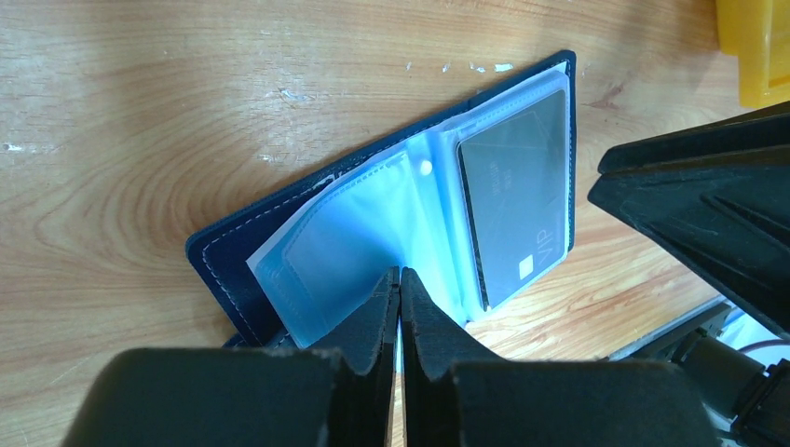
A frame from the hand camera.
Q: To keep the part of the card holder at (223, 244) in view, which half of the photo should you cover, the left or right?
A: right
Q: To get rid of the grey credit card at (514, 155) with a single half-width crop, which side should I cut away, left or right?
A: right
